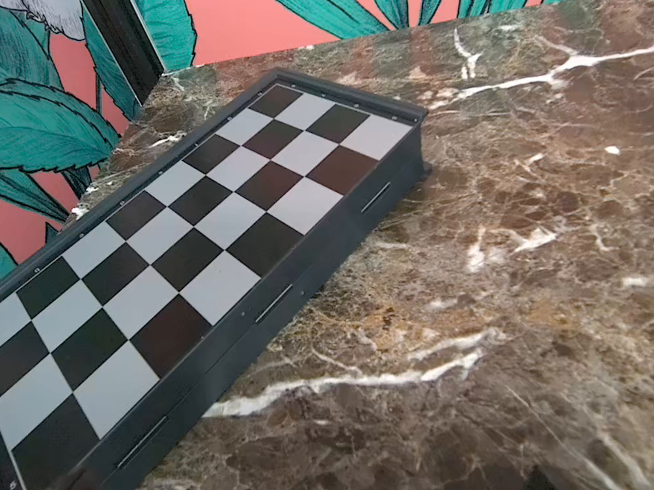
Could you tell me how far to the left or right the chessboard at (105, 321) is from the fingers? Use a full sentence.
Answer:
For the fingers to line up with the chessboard at (105, 321), the hand should shift 0.093 m to the left.
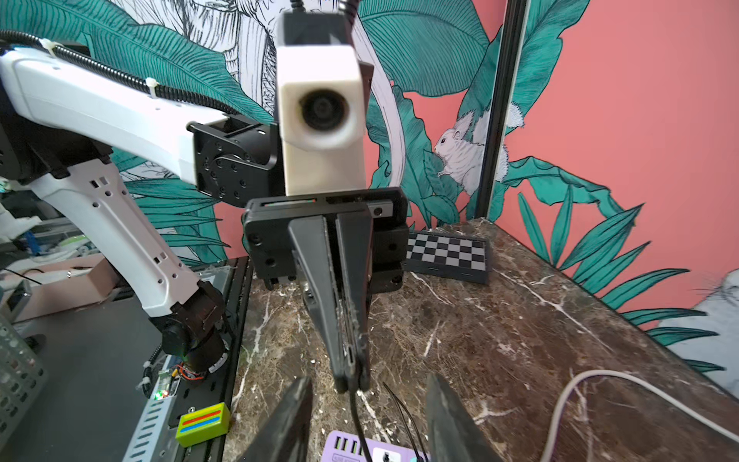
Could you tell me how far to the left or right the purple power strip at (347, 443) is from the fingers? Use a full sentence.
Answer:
For the fingers to line up with the purple power strip at (347, 443), the hand should shift 0.025 m to the left.
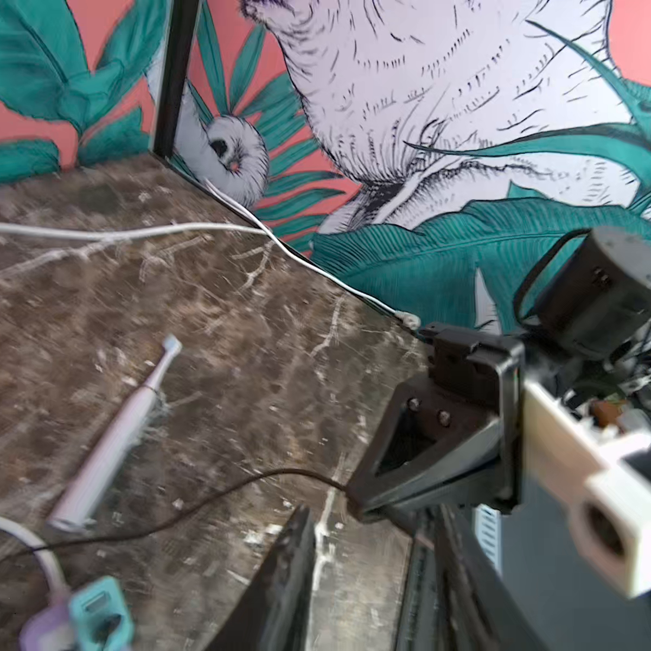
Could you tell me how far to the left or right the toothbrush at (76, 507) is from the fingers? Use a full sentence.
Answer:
For the fingers to line up with the toothbrush at (76, 507), the hand should shift 0.250 m to the left.
